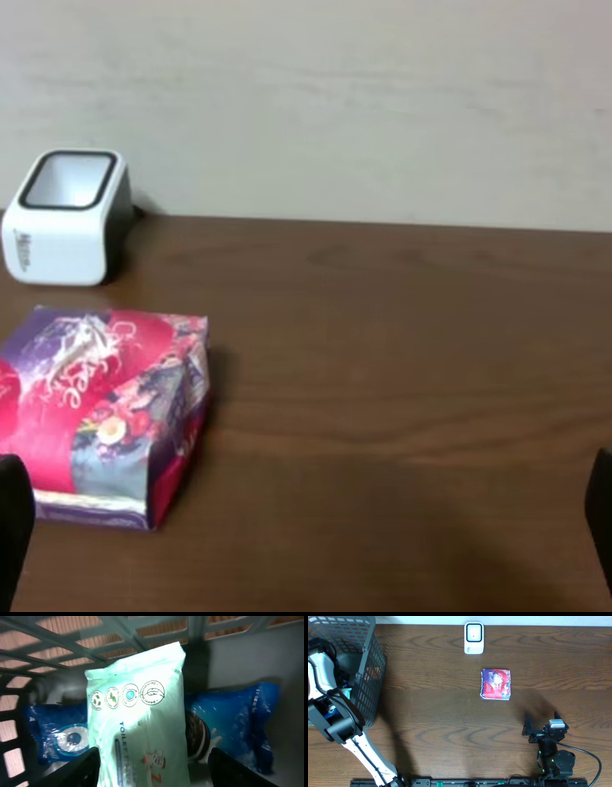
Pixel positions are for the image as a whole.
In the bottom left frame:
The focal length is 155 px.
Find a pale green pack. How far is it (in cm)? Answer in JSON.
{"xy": [137, 711], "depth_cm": 8.5}
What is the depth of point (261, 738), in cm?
9.4
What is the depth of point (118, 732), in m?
0.09
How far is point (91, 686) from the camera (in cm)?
10.4
